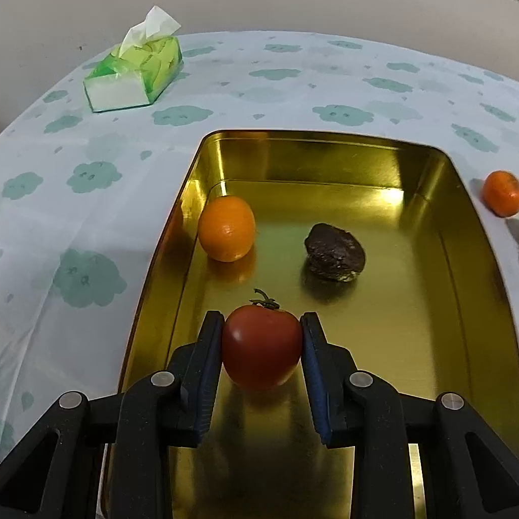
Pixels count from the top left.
check: width of the orange < 0.02 m? Yes or no?
Answer: No.
At what distance from the camera does the tomato appear in m?
Answer: 0.105 m.
How long would a straight line from the orange at column 227, row 228 to the tomato at column 261, row 346 be in m?
Answer: 0.085 m.
